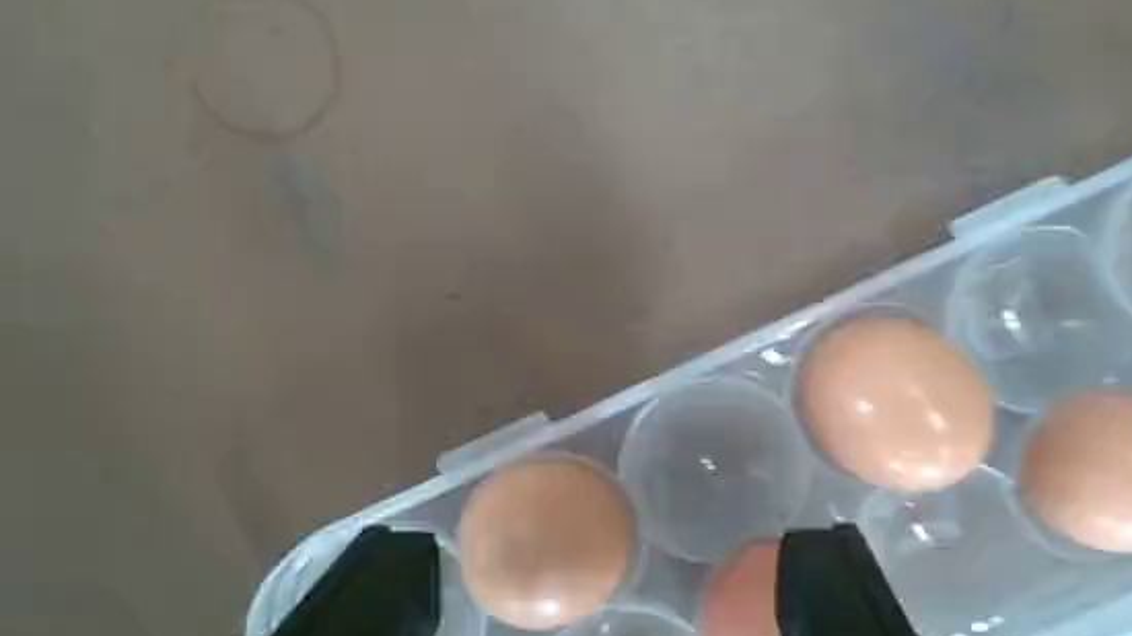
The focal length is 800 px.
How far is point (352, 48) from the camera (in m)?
0.22
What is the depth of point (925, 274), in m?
0.20
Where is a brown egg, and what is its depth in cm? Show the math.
Position in the image: (546, 532)
Edge pixels: (466, 581), (626, 501)
Apparent span = √((626 - 466)² + (581 - 501)²) = 179 px
Actual span ≈ 4.3 cm
Distance = focal length · actual span / apparent span = 800 · 4.3 / 179 = 19.2 cm
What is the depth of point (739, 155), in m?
0.23
